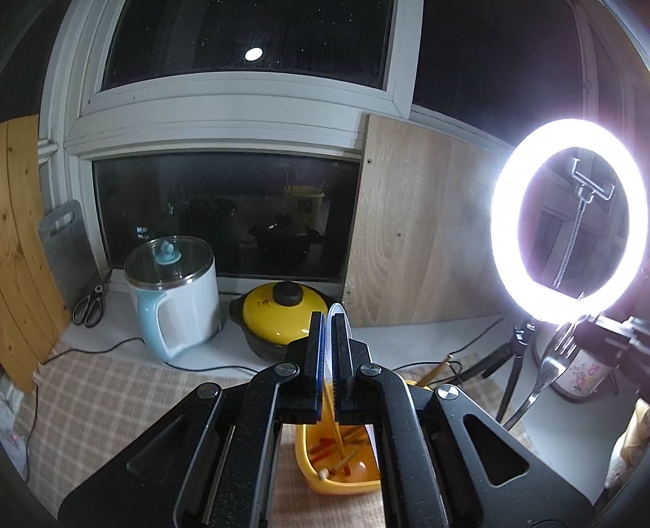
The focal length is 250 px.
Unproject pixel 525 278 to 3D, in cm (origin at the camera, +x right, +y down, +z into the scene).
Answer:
(24.1, 2.5, 23.0)

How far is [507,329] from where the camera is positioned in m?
0.540

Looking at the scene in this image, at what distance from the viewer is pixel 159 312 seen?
0.973ft

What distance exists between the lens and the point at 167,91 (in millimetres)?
296

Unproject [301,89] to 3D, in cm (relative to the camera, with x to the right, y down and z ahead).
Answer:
(-3.9, -27.3, 34.3)

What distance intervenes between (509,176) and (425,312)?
39.1 cm

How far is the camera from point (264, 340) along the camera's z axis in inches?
13.79

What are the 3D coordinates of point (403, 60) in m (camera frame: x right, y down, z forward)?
(0.142, -0.358, 0.335)

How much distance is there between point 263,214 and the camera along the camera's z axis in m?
0.502

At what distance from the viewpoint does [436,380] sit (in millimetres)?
384

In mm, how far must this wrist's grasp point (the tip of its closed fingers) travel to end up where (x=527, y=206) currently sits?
255

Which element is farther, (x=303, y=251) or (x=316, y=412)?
(x=303, y=251)

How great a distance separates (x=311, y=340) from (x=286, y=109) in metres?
0.380

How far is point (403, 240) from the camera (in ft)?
1.480

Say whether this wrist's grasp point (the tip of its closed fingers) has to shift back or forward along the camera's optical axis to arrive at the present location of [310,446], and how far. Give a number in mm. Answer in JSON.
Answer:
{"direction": "forward", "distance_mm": 122}

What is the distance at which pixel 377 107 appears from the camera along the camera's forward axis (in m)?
0.374

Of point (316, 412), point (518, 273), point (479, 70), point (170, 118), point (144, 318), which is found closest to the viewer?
point (316, 412)

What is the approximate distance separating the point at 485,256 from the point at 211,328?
60.2cm

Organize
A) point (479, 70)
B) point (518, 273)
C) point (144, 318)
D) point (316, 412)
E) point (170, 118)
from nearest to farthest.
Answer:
point (316, 412) → point (518, 273) → point (144, 318) → point (170, 118) → point (479, 70)

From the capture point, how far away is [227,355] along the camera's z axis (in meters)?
0.387

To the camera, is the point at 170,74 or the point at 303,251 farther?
the point at 303,251

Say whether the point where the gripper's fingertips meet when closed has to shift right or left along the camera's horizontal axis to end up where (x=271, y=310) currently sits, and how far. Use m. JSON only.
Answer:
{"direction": "left", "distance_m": 0.082}

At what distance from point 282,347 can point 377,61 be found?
516 millimetres

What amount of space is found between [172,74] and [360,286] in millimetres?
545

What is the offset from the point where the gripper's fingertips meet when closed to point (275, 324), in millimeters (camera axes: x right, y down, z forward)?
(-75, 66, 229)

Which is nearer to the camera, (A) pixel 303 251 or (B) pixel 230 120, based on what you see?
(B) pixel 230 120

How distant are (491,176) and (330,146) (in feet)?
1.140
